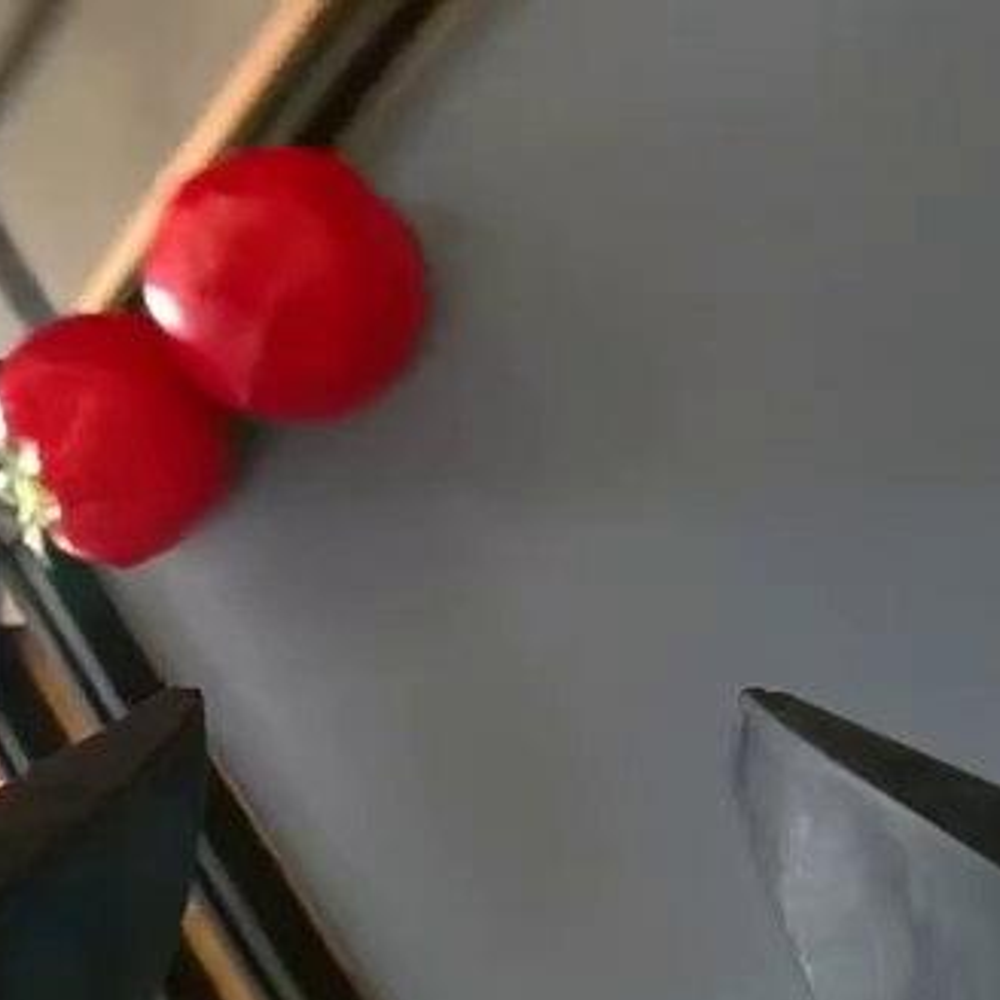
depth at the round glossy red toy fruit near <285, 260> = 9.1 inches
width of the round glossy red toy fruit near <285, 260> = 2.7 inches
